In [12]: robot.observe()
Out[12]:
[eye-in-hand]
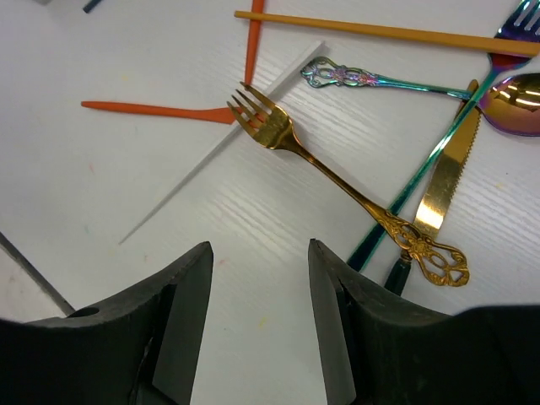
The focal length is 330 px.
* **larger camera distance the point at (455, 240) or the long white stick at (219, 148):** long white stick at (219, 148)
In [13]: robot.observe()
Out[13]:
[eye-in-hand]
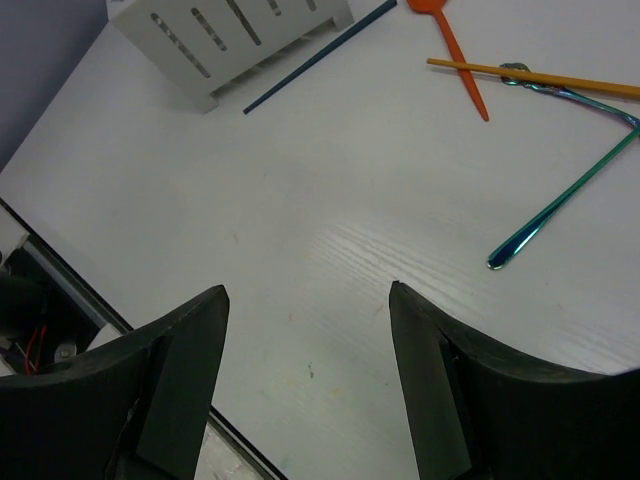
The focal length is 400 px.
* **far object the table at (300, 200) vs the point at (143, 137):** point at (143, 137)
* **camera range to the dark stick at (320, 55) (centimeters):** 39.7
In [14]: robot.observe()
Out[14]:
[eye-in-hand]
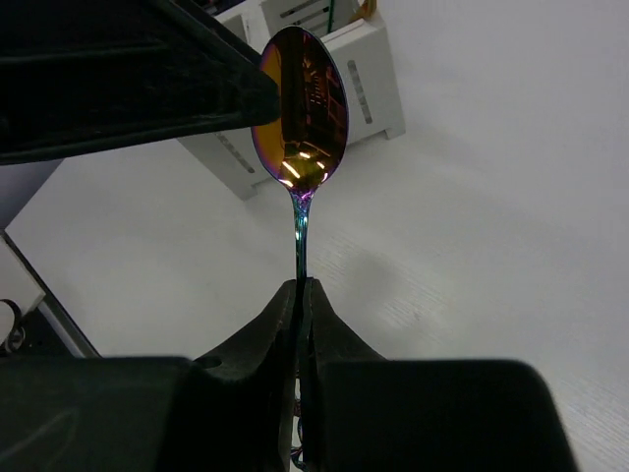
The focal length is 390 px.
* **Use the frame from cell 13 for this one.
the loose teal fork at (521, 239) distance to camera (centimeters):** 26.9
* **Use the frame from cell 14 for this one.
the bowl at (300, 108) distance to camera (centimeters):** 12.3
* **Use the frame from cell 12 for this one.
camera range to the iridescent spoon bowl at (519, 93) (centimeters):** 17.6
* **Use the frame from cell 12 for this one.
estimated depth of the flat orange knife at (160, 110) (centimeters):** 26.9
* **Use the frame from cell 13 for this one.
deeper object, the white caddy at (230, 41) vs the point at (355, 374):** white caddy at (230, 41)
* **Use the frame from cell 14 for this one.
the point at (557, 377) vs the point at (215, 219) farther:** point at (215, 219)
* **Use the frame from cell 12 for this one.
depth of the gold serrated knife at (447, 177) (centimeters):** 19.8
